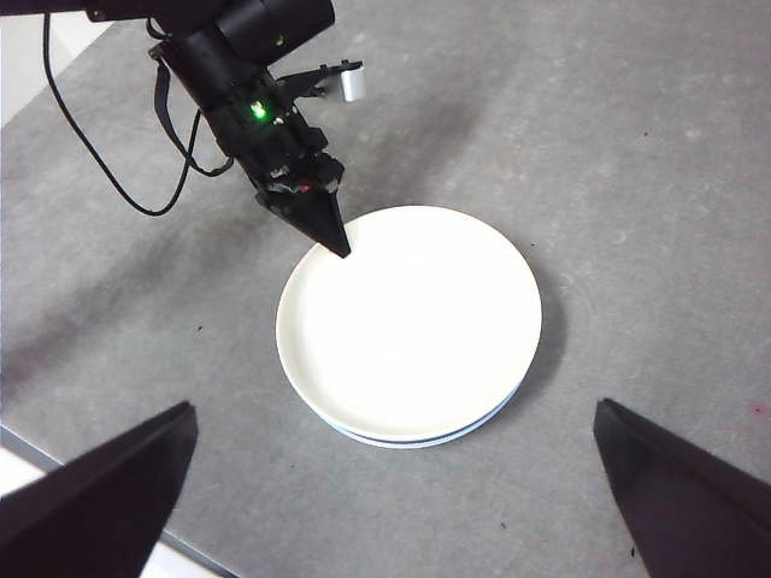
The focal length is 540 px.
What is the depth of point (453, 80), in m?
0.626
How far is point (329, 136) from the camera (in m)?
0.614
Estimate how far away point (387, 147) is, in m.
0.587
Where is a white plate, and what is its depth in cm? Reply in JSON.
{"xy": [407, 336], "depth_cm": 44.1}
